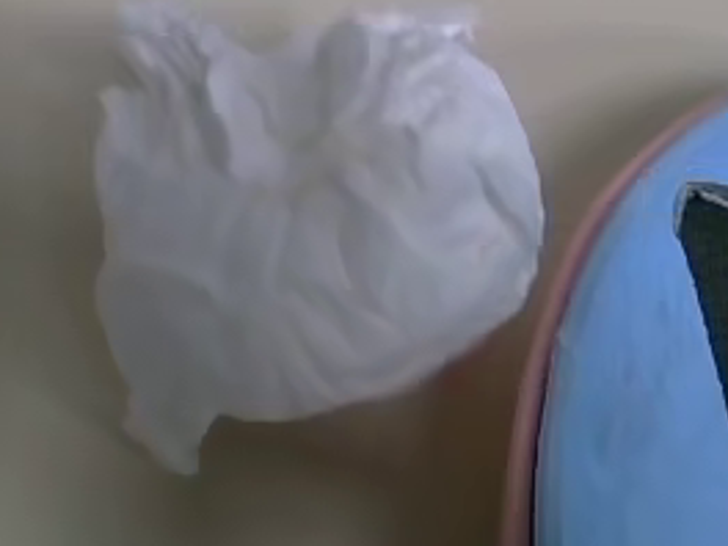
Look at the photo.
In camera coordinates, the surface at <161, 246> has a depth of 0.127 m.
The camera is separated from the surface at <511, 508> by 0.131 m.
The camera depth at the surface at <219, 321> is 0.126 m.
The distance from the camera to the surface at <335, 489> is 0.139 m.
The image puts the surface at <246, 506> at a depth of 0.134 m.
